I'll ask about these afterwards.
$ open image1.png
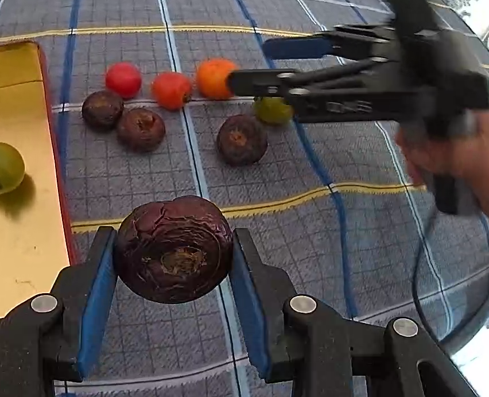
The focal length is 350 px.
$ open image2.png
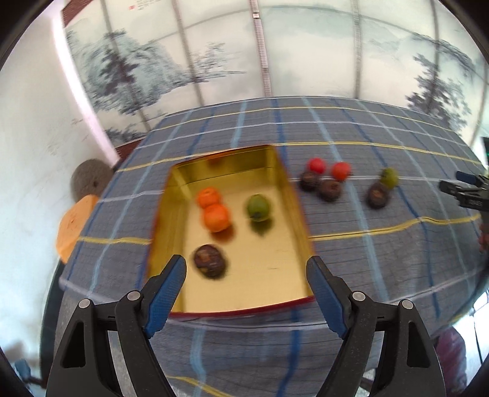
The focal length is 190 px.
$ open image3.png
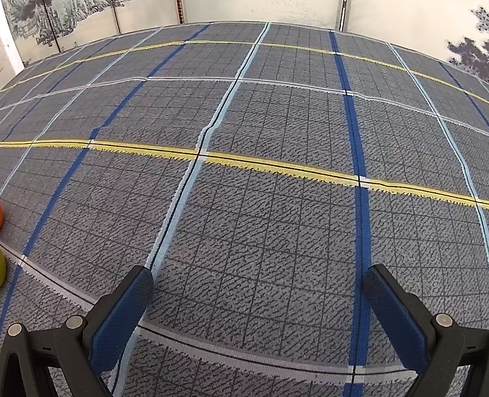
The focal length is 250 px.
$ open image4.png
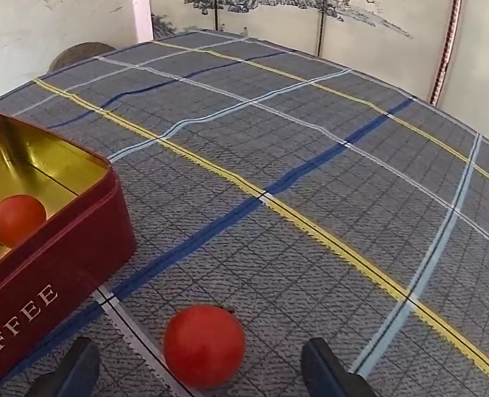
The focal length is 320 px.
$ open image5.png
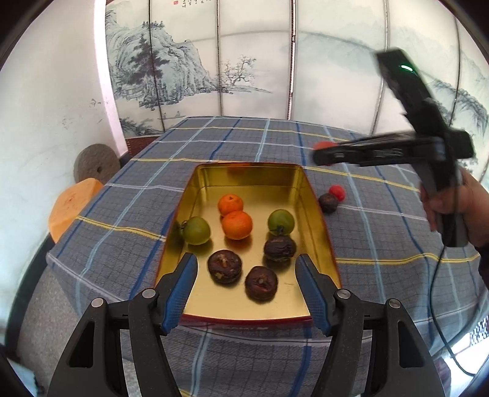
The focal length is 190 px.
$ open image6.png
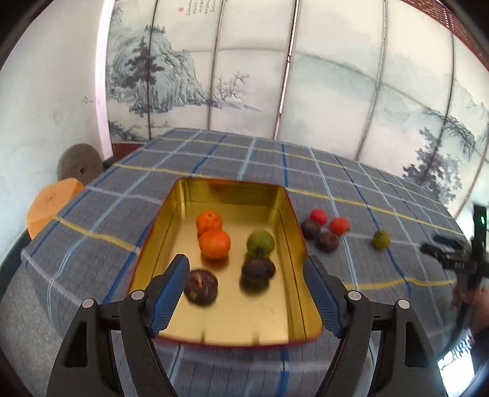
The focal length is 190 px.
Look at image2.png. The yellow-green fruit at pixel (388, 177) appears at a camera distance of 23.6 centimetres.
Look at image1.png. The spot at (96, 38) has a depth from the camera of 31.0 centimetres.
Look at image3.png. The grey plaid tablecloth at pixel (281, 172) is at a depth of 15.0 centimetres.
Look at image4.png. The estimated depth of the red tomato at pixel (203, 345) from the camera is 10.1 centimetres.
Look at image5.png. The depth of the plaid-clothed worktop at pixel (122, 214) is 28.6 centimetres.
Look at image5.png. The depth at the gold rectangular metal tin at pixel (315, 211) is 23.4 centimetres.
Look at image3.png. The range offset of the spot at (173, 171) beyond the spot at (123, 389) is 7.4 centimetres.
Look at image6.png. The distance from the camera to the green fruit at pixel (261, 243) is 22.6 centimetres.
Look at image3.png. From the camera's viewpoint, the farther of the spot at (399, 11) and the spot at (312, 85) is the spot at (399, 11).
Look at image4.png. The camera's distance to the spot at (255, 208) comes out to 19.1 centimetres.
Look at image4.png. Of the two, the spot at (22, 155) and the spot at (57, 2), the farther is the spot at (57, 2).
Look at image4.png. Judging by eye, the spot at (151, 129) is 25.9 centimetres from the camera.
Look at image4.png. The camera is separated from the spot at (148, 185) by 20.3 centimetres.
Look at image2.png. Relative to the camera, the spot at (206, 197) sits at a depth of 26.3 centimetres.
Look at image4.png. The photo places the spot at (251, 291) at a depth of 14.7 centimetres.
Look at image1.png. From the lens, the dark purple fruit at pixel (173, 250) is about 10.4 centimetres away.
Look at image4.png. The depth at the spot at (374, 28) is 74.9 centimetres.
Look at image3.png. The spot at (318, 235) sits 12.4 centimetres from the camera.
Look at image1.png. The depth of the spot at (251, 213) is 26.6 centimetres.
